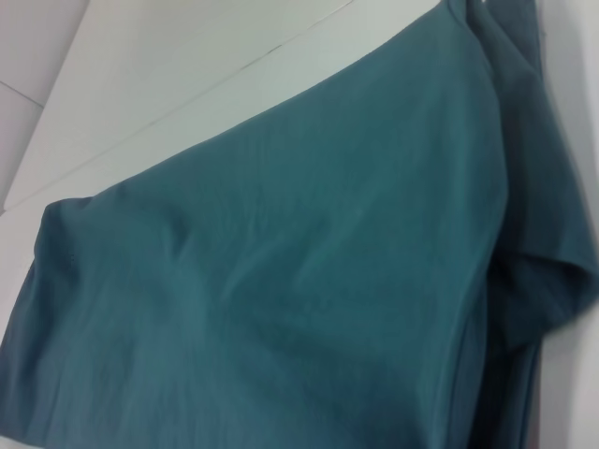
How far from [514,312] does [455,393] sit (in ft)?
0.120

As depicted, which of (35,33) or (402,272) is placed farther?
(35,33)

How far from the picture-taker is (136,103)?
62.8 centimetres

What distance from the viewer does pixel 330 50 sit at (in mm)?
391

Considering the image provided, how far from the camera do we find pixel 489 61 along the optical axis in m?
0.272

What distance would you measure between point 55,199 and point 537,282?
1.988ft

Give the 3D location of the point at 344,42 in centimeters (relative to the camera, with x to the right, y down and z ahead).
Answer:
(2.7, -12.4, 38.3)

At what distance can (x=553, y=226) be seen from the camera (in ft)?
0.698

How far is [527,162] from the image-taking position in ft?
0.757

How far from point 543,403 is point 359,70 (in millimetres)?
217

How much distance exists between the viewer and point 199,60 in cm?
55.4

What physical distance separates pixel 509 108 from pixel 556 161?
0.123ft

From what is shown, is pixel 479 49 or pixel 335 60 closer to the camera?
pixel 479 49

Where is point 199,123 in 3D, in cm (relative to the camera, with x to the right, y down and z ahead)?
(-9.0, -8.9, 48.8)

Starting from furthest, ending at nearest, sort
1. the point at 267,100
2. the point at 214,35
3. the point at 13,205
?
the point at 13,205 > the point at 214,35 > the point at 267,100

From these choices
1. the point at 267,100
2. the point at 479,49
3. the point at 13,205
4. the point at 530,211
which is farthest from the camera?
the point at 13,205

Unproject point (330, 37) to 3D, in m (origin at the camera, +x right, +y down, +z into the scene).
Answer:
(0.018, -0.133, 0.399)

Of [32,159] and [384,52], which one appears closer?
[384,52]

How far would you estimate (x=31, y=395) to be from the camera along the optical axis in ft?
1.476

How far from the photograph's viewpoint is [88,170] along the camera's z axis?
2.103 feet

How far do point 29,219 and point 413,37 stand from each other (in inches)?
22.88

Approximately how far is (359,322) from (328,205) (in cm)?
7.5

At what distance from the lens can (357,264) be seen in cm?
27.1
